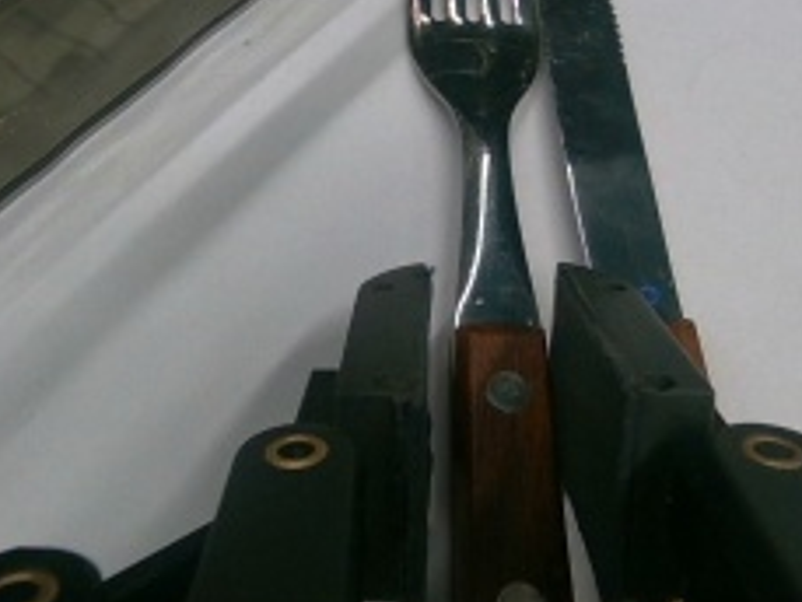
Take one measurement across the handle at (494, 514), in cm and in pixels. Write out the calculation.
Actual size: about 1.2 cm
Edge pixels: (453, 514), (562, 514)
Size in pixels = 562 - 453 = 109 px
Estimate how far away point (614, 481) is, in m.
0.074
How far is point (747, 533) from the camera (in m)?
0.059
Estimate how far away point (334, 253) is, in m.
0.121
